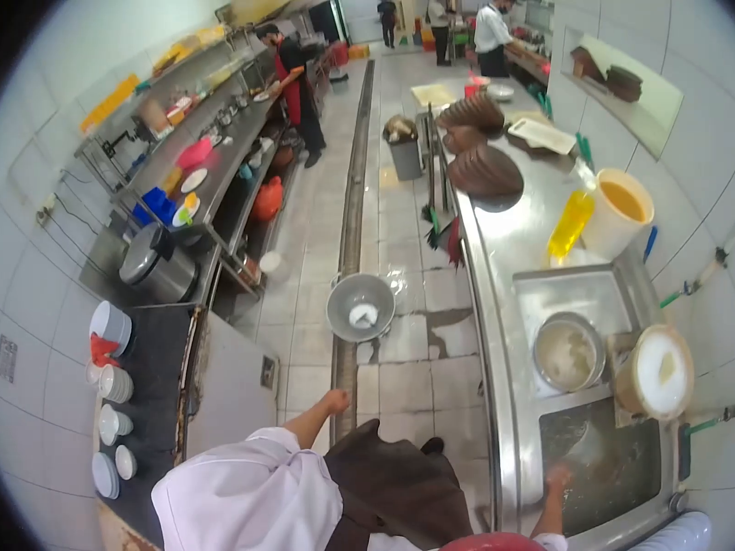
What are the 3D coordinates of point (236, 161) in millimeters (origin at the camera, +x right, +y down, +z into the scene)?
(-927, -800, 1712)

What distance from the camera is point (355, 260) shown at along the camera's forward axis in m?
2.108

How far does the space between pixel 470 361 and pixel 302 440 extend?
1256 millimetres

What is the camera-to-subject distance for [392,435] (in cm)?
134.0

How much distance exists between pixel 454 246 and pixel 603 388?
104.4 centimetres

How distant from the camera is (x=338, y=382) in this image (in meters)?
1.643

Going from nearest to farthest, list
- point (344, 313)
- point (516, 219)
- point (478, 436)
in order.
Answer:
1. point (516, 219)
2. point (478, 436)
3. point (344, 313)

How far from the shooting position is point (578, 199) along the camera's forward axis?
614 mm

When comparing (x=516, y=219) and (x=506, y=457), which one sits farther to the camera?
(x=516, y=219)

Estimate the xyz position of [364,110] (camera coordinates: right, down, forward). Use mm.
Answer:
(-86, -2309, 3482)

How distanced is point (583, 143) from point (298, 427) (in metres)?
1.559

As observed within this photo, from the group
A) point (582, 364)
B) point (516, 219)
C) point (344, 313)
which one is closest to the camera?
point (582, 364)

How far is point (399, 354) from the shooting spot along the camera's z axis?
1624mm

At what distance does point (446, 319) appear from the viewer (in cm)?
167.1

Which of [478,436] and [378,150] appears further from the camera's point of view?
[378,150]

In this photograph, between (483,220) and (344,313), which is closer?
(483,220)

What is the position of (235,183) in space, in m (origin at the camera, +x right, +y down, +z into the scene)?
(-1.061, -0.737, 1.997)

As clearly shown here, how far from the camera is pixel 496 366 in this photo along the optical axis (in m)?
0.673

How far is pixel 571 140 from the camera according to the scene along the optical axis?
103.8 cm

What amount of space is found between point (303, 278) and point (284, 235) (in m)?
0.494

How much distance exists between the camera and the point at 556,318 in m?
0.750

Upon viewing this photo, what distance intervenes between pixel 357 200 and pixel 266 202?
0.794 meters

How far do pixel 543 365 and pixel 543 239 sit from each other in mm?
441
